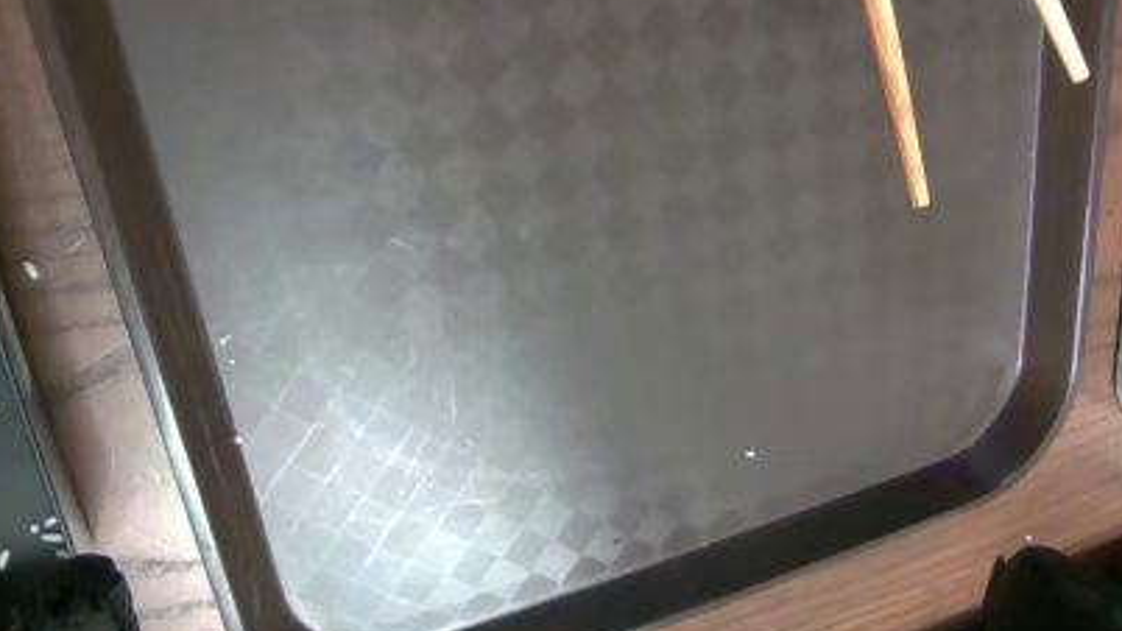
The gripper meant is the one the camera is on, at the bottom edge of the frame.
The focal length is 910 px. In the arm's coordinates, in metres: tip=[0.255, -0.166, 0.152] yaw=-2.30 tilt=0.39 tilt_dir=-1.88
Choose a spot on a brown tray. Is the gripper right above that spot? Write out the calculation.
Brown tray: pixel (581, 358)
Going straight down, the gripper lands at: (339, 241)
Gap right in the picture ≈ 0.068 m
Gap up in the picture ≈ -0.042 m
Picture right, in the arm's axes = (cos(yaw), sin(yaw)) = (cos(-2.30), sin(-2.30)) = (-0.666, -0.746)
Picture up, in the arm's axes = (-sin(yaw), cos(yaw)) = (0.746, -0.666)
Move = gap right × picture right + gap up × picture up = 0.068 × (-0.666, -0.746) + (-0.042) × (0.746, -0.666) = (-0.077, -0.023) m
Target = tip + move = (0.255, -0.166) + (-0.077, -0.023) = (0.178, -0.189) m
Distance to move = √((-0.077)² + (-0.023)²) = 0.080 m
Lined up (within 0.02 m)? 0.080 ≥ 0.02, so no
